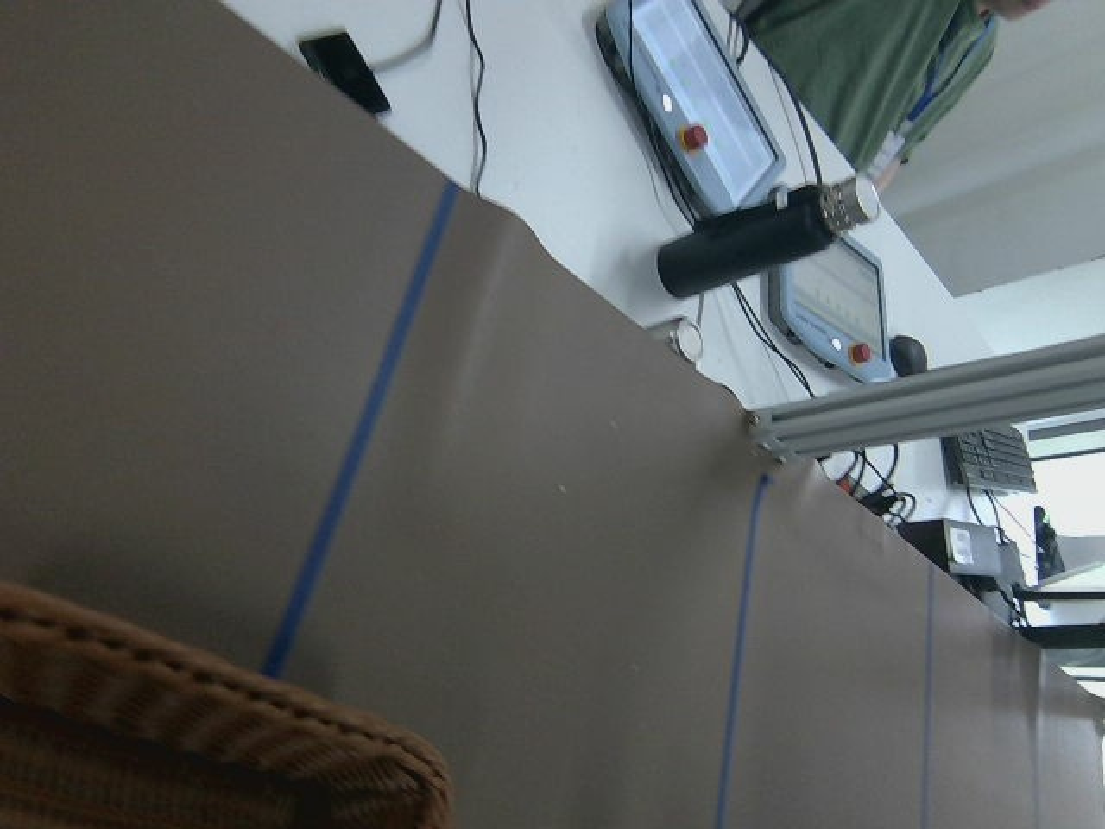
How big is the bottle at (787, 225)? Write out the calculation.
Physical size ≈ 22.9 cm
Edge pixels: (660, 273), (876, 192)
Size in pixels = √((876 - 660)² + (273 - 192)²) = 231 px
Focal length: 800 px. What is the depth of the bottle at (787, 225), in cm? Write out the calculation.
Depth = focal length · physical size / size in pixels = 800 · 22.9 / 231 = 79.3 cm
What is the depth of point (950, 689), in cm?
97.1
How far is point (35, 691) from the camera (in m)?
0.304
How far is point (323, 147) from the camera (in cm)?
46.8
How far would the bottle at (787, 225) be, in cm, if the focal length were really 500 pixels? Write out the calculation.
Depth = focal length · physical size / size in pixels = 500 · 22.9 / 231 = 49.6 cm
